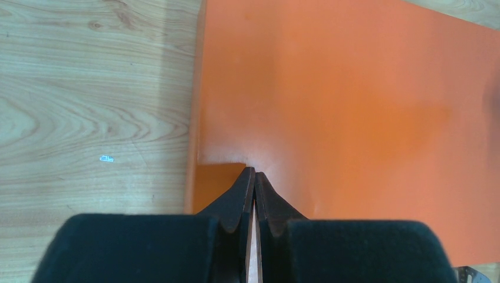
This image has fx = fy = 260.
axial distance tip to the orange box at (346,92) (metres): 0.050
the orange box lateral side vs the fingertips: right
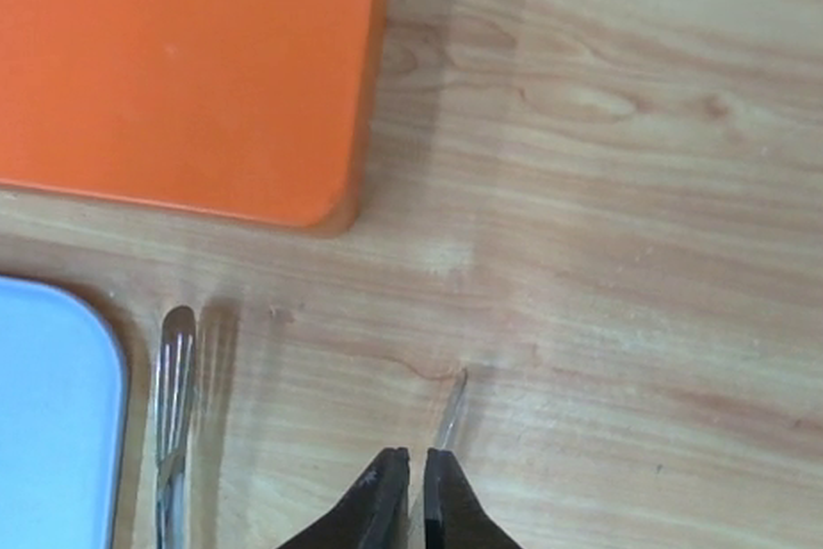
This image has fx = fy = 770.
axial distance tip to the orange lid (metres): 0.119
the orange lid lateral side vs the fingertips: left
